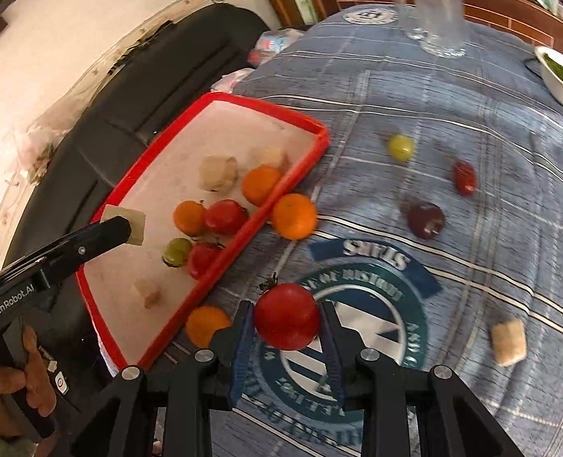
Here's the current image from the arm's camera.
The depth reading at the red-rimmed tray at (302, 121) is 23.3 centimetres.
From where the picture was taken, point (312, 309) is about 10.8 centimetres away.
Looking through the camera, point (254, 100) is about 26.0 centimetres away.
